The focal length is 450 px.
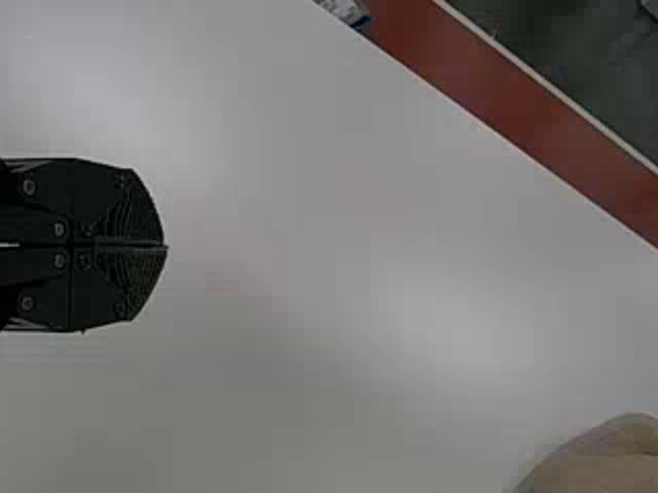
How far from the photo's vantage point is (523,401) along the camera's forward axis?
0.370 meters

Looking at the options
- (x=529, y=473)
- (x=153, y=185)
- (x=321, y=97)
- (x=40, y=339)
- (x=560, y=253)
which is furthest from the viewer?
(x=560, y=253)

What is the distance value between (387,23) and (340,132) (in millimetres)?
2145

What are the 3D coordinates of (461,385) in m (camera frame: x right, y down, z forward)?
(0.102, 0.108, 0.349)

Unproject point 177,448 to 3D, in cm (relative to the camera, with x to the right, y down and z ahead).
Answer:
(-8.3, 11.0, 23.9)

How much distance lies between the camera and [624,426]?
1.325 feet

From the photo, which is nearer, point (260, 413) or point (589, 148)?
point (260, 413)

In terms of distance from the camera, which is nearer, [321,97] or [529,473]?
[529,473]

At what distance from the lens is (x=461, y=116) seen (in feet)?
1.738

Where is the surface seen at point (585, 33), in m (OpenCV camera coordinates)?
(2.098, -1.751, 3.697)

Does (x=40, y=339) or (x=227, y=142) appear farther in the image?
(x=227, y=142)

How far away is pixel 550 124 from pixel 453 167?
2489 mm

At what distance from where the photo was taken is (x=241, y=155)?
35.3 centimetres

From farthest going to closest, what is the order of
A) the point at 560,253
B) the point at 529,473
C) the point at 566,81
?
1. the point at 566,81
2. the point at 560,253
3. the point at 529,473

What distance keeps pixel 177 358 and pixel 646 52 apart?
5.408 metres

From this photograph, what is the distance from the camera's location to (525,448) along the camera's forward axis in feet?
1.144

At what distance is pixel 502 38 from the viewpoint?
2863mm

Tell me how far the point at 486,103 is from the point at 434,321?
7.469ft

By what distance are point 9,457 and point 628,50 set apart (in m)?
5.091

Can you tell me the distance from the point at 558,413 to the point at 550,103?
9.190 feet

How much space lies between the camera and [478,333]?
0.382 meters

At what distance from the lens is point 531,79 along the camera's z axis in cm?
277.7

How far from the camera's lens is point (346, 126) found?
42.8cm
